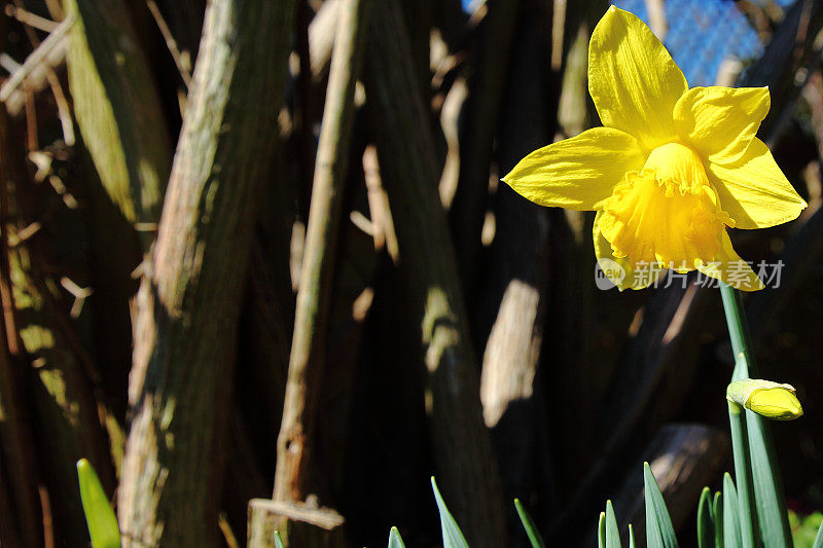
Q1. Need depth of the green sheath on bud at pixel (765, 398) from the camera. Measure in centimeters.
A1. 31.2

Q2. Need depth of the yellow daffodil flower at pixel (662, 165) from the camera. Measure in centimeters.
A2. 35.2

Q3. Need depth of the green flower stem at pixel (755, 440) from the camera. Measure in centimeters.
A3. 35.9

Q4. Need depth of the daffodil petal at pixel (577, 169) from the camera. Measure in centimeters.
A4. 35.8

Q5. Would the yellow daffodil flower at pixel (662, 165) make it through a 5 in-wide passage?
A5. Yes

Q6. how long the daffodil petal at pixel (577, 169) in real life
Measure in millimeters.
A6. 44

